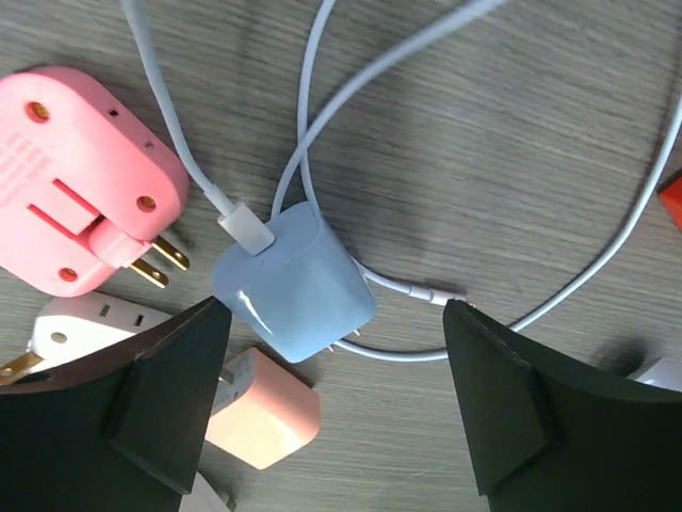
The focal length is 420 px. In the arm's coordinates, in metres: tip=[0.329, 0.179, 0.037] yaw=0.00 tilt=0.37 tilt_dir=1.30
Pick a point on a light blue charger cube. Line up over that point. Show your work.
Light blue charger cube: pixel (295, 283)
Going straight down, the gripper lands at: (334, 305)
Offset right in the image ≈ -0.014 m
Offset up in the image ≈ 0.016 m
Image right, in the arm's axes = (cos(yaw), sin(yaw)) = (cos(0.00), sin(0.00)) = (1.000, 0.000)
Image up, in the arm's axes = (-sin(yaw), cos(yaw)) = (0.000, 1.000)
Move = offset right × image right + offset up × image up = -0.014 × (1.000, 0.000) + 0.016 × (0.000, 1.000) = (-0.014, 0.016) m
Goal = tip + move = (0.329, 0.179) + (-0.014, 0.016) = (0.315, 0.195) m
Distance to move = √((-0.014)² + 0.016²) = 0.021 m
Lined up to begin with (within 0.02 m)? 0.021 ≥ 0.02, so no
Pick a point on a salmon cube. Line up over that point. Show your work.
Salmon cube: pixel (264, 411)
Going straight down, the gripper lands at: (334, 305)
Offset right in the image ≈ -0.030 m
Offset up in the image ≈ -0.051 m
Image right, in the arm's axes = (cos(yaw), sin(yaw)) = (cos(0.00), sin(0.00)) = (1.000, 0.000)
Image up, in the arm's axes = (-sin(yaw), cos(yaw)) = (0.000, 1.000)
Move = offset right × image right + offset up × image up = -0.030 × (1.000, 0.000) + (-0.051) × (0.000, 1.000) = (-0.030, -0.051) m
Goal = tip + move = (0.329, 0.179) + (-0.030, -0.051) = (0.299, 0.128) m
Distance to move = √((-0.030)² + (-0.051)²) = 0.059 m
Lined up to begin with (within 0.02 m)? 0.059 ≥ 0.02, so no
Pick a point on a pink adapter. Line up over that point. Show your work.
Pink adapter: pixel (85, 181)
Going straight down, the gripper lands at: (334, 305)
Offset right in the image ≈ -0.075 m
Offset up in the image ≈ 0.047 m
Image right, in the arm's axes = (cos(yaw), sin(yaw)) = (cos(0.00), sin(0.00)) = (1.000, 0.000)
Image up, in the arm's axes = (-sin(yaw), cos(yaw)) = (0.000, 1.000)
Move = offset right × image right + offset up × image up = -0.075 × (1.000, 0.000) + 0.047 × (0.000, 1.000) = (-0.075, 0.047) m
Goal = tip + move = (0.329, 0.179) + (-0.075, 0.047) = (0.254, 0.226) m
Distance to move = √((-0.075)² + 0.047²) = 0.089 m
Lined up to begin with (within 0.02 m)? 0.089 ≥ 0.02, so no
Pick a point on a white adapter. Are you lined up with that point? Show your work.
White adapter: pixel (64, 320)
Going straight down, the gripper lands at: (334, 305)
Offset right in the image ≈ -0.098 m
Offset up in the image ≈ -0.006 m
Image right, in the arm's axes = (cos(yaw), sin(yaw)) = (cos(0.00), sin(0.00)) = (1.000, 0.000)
Image up, in the arm's axes = (-sin(yaw), cos(yaw)) = (0.000, 1.000)
Move = offset right × image right + offset up × image up = -0.098 × (1.000, 0.000) + (-0.006) × (0.000, 1.000) = (-0.098, -0.006) m
Goal = tip + move = (0.329, 0.179) + (-0.098, -0.006) = (0.231, 0.173) m
Distance to move = √((-0.098)² + (-0.006)²) = 0.098 m
Lined up (within 0.02 m)? 0.098 ≥ 0.02, so no
